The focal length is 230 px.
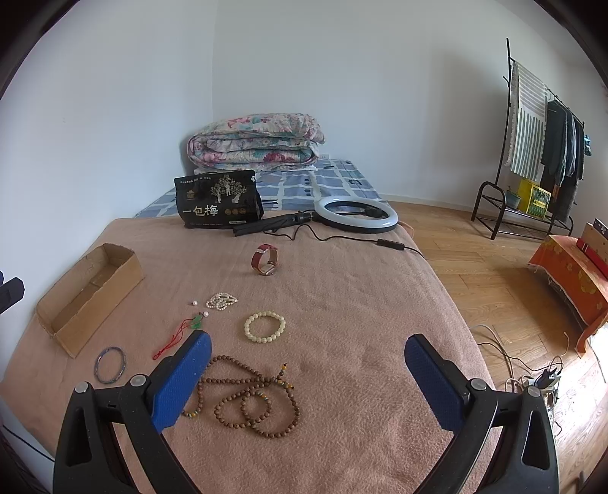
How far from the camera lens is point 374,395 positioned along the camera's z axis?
0.805ft

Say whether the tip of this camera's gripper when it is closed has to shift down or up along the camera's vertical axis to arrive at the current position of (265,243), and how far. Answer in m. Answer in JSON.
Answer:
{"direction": "up", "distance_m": 0.086}

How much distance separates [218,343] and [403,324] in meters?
0.284

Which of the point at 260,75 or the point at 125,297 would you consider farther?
the point at 260,75

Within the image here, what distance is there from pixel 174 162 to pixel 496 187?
207.7cm

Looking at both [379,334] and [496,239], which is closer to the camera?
[379,334]

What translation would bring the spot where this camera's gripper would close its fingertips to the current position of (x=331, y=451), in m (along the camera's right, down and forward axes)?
(0.026, 0.165, 0.061)

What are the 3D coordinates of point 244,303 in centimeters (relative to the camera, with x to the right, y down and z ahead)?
(-10.2, 6.5, 37.7)

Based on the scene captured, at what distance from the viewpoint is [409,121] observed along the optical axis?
4.565 feet

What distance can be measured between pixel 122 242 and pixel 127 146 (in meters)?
0.434

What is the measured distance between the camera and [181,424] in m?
0.200

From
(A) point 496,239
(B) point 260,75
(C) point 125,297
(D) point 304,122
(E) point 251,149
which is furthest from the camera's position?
(A) point 496,239

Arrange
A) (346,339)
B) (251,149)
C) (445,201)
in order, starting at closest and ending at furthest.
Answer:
1. (346,339)
2. (251,149)
3. (445,201)

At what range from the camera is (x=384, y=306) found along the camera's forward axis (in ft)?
1.228

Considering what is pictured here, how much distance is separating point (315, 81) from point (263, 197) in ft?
3.622

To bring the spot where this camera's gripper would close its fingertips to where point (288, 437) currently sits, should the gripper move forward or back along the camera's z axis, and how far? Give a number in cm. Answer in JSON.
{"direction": "forward", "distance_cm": 7.6}

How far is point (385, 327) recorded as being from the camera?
1.115 feet

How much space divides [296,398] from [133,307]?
0.337 m

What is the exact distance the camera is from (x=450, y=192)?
168.9cm

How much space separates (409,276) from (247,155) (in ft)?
3.434

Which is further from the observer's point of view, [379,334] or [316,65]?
[316,65]

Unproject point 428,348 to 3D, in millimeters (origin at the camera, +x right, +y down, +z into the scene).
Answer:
(53, 36, 87)

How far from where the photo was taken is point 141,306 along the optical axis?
1.151ft

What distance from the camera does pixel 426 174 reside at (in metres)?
1.624

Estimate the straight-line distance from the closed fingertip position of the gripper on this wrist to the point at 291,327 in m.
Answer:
0.217

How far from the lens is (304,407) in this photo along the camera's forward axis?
0.238 meters

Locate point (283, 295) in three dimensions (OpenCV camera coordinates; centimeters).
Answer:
(-3.9, 5.3, 39.6)
